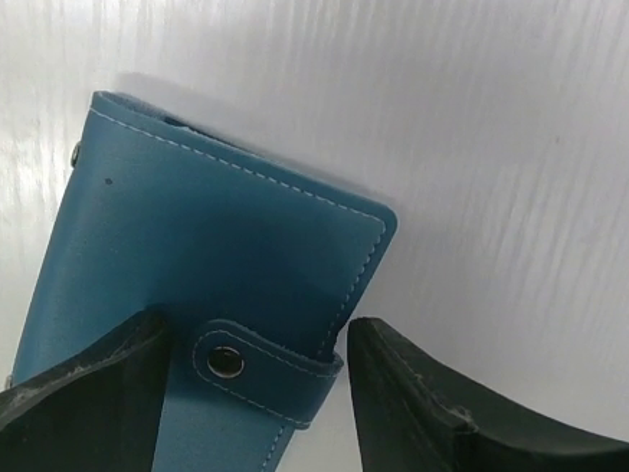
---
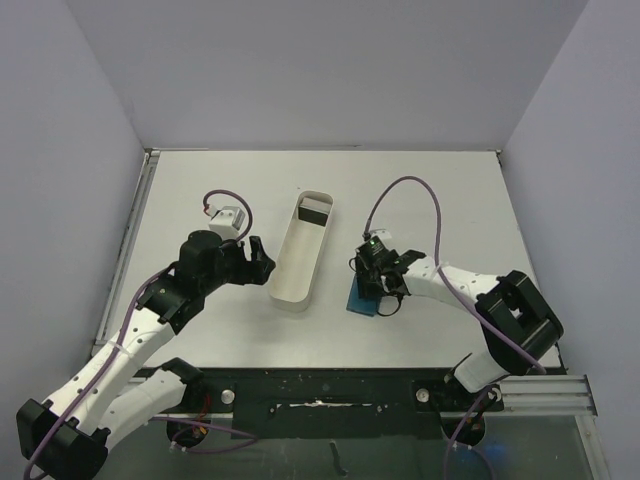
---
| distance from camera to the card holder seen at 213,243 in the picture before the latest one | 13.7 centimetres |
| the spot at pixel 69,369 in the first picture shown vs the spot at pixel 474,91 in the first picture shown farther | The spot at pixel 474,91 in the first picture shown |
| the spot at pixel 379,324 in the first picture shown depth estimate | 12.9 centimetres |
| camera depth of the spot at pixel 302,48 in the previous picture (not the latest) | 14.3 centimetres |
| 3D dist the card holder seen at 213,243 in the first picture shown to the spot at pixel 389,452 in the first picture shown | 6.4 centimetres |
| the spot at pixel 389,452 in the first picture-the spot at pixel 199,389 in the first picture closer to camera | The spot at pixel 389,452 in the first picture |
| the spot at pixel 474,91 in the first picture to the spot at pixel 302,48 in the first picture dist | 4.6 centimetres |
